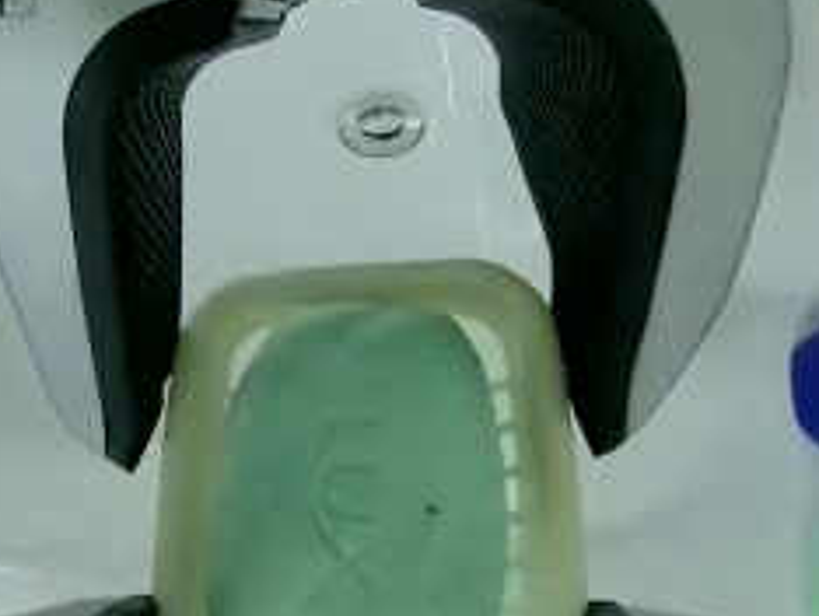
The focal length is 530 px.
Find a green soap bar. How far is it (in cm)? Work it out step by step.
Position in the image: (358, 502)
Edges: (218, 521), (505, 521)
Apparent span = 505 - 218 = 287 px
Actual span ≈ 4.8 cm
Depth = focal length · actual span / apparent span = 530 · 4.8 / 287 = 8.9 cm
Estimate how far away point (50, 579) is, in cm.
16.4
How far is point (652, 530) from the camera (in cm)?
14.7
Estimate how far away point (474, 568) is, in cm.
7.7
